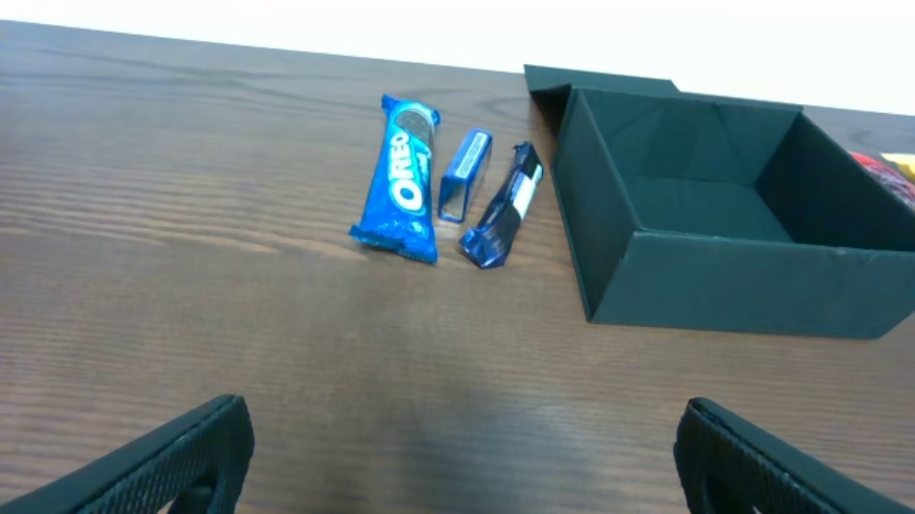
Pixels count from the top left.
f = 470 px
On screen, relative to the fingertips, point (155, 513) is lower.
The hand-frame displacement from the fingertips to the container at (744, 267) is 6.3 in right, 1.8 in down and 6.3 in forward.
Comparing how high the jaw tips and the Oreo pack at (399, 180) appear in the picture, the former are lower.
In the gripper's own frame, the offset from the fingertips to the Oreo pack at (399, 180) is 1.7 in left, 0.9 in down and 9.7 in forward.
